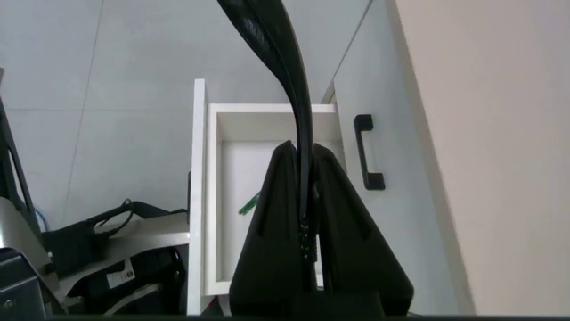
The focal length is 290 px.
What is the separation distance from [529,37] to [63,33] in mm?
1514

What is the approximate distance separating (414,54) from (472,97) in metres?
0.07

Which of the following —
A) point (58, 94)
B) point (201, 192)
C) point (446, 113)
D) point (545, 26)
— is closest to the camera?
point (446, 113)

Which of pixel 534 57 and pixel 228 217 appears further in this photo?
pixel 228 217

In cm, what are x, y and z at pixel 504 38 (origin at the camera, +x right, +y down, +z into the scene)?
(24.1, -13.1, 31.0)

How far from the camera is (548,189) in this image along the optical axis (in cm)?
25.3

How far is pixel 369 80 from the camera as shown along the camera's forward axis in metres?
0.40

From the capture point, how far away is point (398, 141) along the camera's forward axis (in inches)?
12.82

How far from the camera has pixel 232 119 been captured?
1.876 feet

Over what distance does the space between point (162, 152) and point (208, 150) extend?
1.956ft

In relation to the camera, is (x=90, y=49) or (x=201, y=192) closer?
(x=201, y=192)

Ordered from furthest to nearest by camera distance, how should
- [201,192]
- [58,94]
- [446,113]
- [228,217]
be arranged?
[58,94] → [228,217] → [201,192] → [446,113]

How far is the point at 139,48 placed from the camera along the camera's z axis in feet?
3.82

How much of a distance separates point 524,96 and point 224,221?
1.750ft

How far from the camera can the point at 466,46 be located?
29.8cm

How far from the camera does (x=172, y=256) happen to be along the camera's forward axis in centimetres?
77.7

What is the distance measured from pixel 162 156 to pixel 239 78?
40.7 cm

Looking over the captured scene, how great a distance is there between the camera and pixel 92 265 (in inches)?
27.53

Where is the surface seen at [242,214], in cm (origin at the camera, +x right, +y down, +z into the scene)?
(-8.6, 11.9, 62.8)

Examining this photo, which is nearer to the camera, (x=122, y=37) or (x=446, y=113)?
(x=446, y=113)

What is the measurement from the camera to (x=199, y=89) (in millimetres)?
522

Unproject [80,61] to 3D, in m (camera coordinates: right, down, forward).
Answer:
(-0.805, -0.389, 1.149)

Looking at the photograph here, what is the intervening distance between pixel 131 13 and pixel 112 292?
1.08 meters
